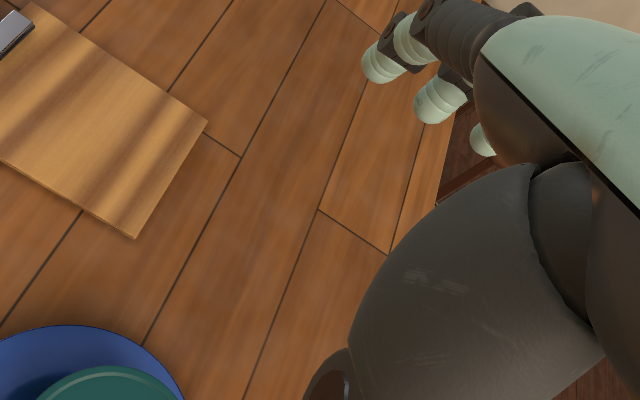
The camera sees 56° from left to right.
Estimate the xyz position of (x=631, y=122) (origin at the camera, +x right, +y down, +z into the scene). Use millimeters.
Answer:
(36, -9, 71)

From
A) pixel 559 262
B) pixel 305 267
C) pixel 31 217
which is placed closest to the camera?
pixel 559 262

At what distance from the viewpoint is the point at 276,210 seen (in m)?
0.634

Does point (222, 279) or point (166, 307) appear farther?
point (222, 279)

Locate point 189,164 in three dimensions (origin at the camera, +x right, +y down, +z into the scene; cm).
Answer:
(-12.9, -3.5, 60.0)

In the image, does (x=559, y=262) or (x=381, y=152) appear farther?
(x=381, y=152)

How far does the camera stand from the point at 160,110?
0.602 meters

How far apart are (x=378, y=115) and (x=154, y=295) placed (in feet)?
1.298

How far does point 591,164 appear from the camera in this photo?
0.073 m

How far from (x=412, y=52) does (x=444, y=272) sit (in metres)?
0.112

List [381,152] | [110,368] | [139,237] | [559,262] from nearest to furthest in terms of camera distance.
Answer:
[559,262], [110,368], [139,237], [381,152]

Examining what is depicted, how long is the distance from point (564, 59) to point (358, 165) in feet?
2.101

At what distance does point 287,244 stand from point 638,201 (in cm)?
56.5

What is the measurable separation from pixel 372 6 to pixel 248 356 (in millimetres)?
565

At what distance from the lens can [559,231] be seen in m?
0.072

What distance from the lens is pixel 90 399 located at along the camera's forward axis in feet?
1.322

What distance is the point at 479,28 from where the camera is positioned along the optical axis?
129mm

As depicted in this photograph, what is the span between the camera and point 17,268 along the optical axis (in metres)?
0.473

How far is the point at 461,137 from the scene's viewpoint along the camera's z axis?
8.259 feet

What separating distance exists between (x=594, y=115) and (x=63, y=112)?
21.33 inches

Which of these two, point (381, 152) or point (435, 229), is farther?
point (381, 152)

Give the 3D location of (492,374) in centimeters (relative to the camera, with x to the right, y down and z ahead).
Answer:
(2.2, 2.2, 7.7)

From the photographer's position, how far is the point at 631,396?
6.3cm
